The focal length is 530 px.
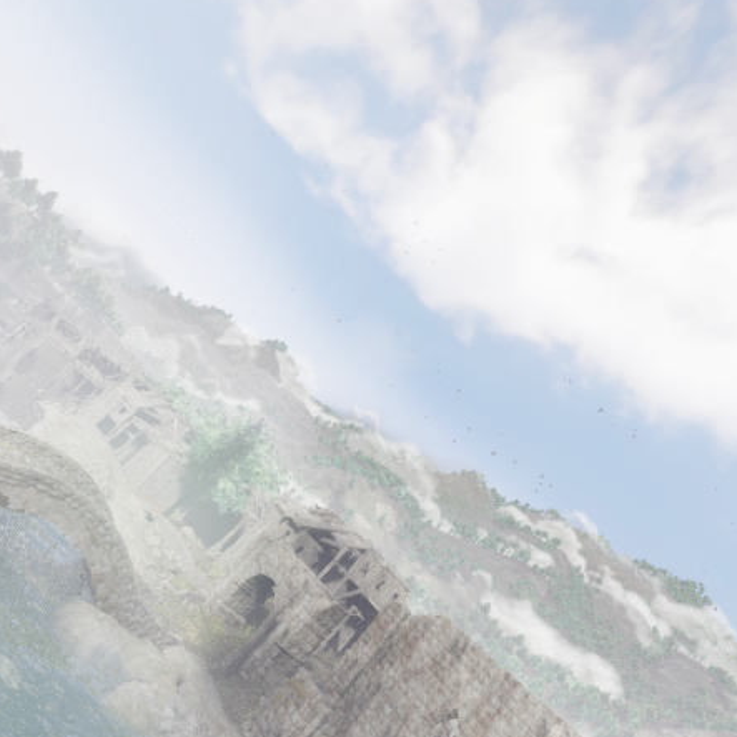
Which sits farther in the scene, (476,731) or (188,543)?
(188,543)

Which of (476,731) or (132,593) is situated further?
(132,593)

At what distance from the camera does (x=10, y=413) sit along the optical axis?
1945 inches

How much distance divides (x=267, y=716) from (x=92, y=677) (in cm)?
855

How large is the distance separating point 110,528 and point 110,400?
4755cm

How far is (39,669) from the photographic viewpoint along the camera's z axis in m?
18.8

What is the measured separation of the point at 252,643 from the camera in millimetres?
28338

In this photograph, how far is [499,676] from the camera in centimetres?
2409

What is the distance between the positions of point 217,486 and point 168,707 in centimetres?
2966

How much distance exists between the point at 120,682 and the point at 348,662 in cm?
1117

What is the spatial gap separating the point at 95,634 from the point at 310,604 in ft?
40.3

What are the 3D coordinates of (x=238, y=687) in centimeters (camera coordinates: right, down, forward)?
(-692, 1679, 2718)

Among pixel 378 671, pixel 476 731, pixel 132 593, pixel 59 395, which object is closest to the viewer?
pixel 476 731

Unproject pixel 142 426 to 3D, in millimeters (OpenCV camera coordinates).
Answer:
(-25873, 6712, 58428)

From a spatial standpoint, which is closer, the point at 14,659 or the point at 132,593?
the point at 14,659

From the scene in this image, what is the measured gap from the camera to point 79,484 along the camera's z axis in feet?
82.4

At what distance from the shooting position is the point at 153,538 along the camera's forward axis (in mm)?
38166

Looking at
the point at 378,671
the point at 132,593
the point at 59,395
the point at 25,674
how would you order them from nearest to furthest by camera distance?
the point at 25,674 → the point at 132,593 → the point at 378,671 → the point at 59,395

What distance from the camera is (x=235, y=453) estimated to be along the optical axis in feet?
169

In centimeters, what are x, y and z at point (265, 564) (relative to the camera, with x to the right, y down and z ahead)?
(-685, 1281, 3394)

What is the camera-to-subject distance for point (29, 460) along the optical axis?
22.5 meters

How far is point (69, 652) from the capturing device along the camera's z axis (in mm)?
21111

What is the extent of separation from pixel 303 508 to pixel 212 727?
83.2 ft
